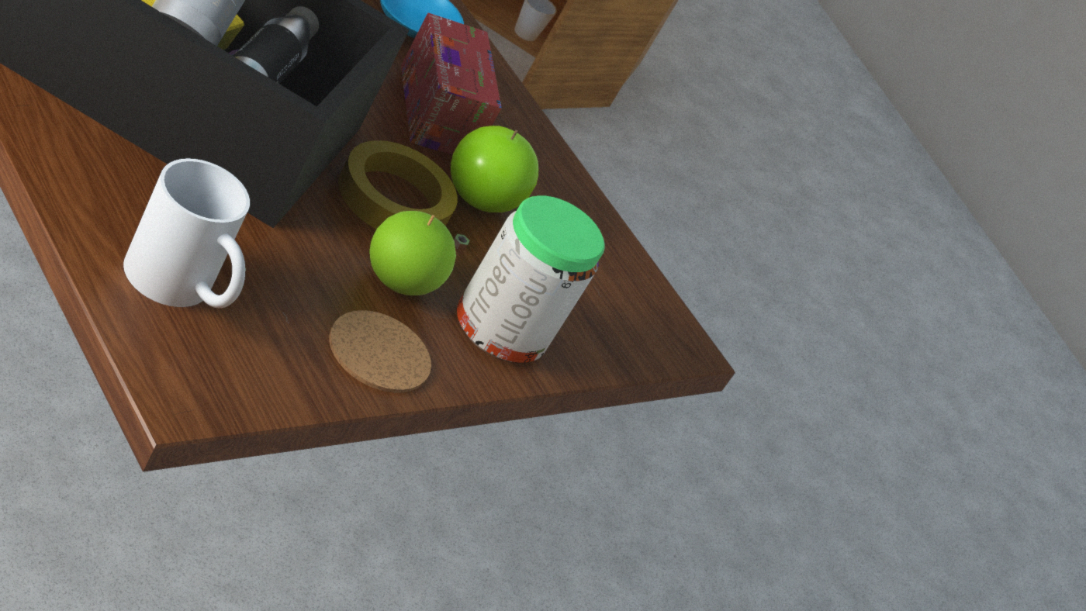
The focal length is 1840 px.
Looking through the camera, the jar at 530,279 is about 5.0 feet away.
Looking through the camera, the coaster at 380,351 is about 4.9 feet away.
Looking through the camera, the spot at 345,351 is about 4.9 feet away.
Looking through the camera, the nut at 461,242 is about 5.4 feet away.
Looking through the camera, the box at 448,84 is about 5.6 feet away.
